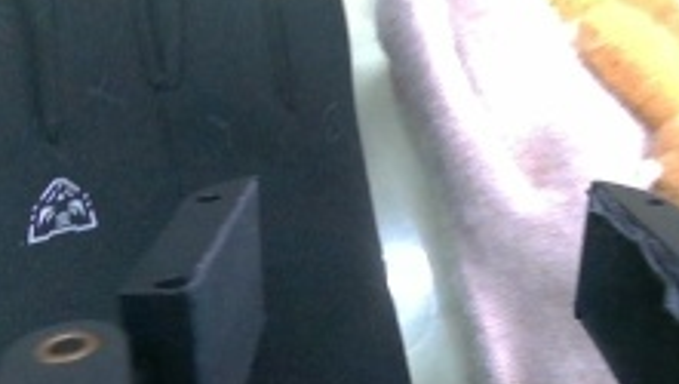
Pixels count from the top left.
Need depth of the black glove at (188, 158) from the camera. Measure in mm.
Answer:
141 mm from the camera.
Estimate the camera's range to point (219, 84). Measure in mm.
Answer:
It's about 147 mm away.
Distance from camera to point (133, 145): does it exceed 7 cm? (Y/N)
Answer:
Y
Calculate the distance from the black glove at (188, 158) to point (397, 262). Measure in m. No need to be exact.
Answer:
Somewhere around 0.06 m.
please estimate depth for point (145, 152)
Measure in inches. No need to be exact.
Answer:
6 in from the camera.
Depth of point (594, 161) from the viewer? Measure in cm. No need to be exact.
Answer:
13 cm, roughly.
